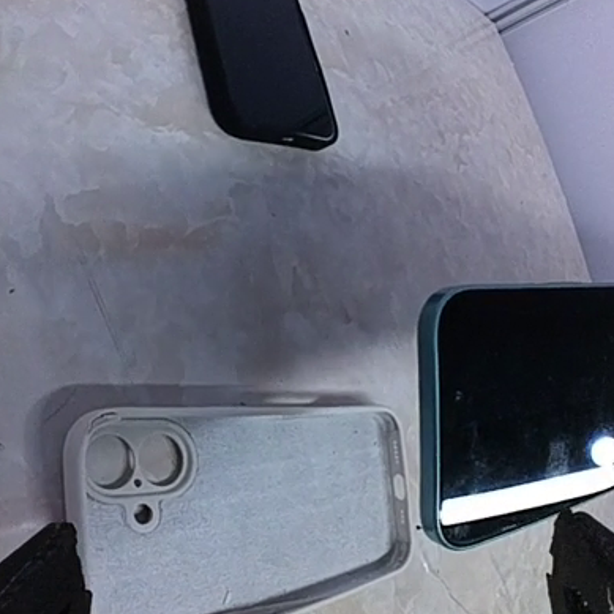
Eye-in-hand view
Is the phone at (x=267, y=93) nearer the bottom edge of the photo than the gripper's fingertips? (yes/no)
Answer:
no
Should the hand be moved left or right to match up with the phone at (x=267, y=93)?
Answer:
left
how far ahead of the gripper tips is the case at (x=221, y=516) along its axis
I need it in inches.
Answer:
2.4 inches
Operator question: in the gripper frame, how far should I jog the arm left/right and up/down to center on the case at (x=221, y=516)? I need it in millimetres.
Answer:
30 millimetres left / 62 millimetres down
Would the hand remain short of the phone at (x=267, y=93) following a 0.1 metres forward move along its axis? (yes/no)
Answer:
yes
